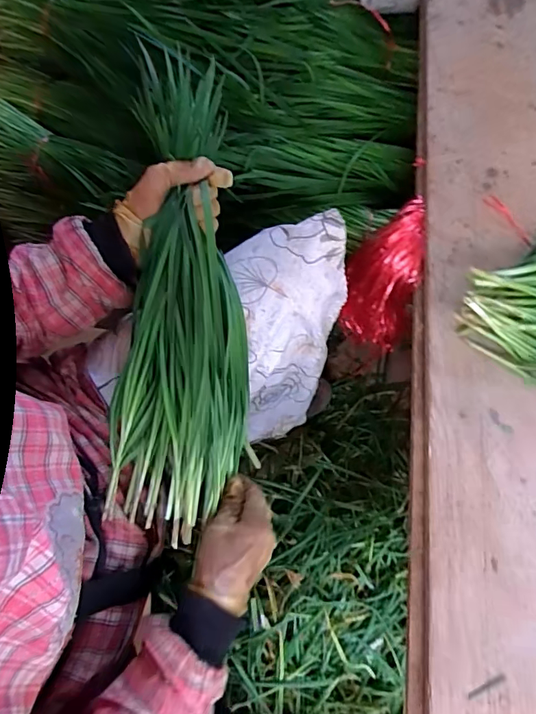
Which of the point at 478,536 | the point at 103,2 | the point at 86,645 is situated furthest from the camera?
the point at 103,2

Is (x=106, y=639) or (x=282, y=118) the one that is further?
(x=282, y=118)

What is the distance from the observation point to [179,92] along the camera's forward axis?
17.57 inches

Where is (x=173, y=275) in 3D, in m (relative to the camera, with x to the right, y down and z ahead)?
(-0.089, -0.076, 0.417)

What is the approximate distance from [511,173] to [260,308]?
1.227 feet

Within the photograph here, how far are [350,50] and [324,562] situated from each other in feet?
2.516

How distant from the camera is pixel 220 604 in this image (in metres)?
0.379

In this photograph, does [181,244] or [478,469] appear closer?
[181,244]

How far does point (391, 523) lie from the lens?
2.390 feet

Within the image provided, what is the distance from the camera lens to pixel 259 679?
0.621 metres

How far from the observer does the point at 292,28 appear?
0.623m

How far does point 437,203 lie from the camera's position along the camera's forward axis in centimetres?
54.6

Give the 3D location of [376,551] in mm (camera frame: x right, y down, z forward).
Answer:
(171, 306, 703)

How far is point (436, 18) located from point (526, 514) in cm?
65.7

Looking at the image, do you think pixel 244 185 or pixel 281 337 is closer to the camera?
pixel 281 337

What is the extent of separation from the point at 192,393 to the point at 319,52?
54.1 cm

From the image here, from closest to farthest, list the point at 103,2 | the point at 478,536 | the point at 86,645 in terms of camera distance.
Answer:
the point at 86,645 < the point at 478,536 < the point at 103,2

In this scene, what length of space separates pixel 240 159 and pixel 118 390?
366mm

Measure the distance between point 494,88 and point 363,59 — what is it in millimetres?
206

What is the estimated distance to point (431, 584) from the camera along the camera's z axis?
0.436 meters

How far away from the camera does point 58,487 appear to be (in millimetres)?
354

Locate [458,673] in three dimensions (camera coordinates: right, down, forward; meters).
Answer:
(0.176, 0.292, 0.413)

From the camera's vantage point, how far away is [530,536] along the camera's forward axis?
446 millimetres
